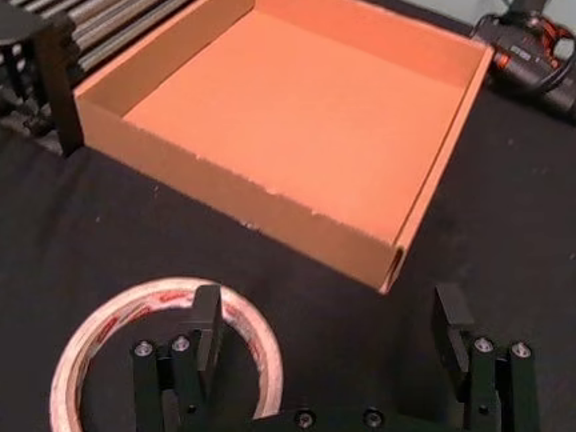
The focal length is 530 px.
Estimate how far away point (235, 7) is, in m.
0.412
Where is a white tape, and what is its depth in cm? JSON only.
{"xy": [168, 292], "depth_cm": 24.6}
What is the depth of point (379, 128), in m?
0.352
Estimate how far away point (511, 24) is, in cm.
38.8
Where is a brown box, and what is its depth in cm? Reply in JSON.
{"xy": [302, 108], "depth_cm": 35.8}
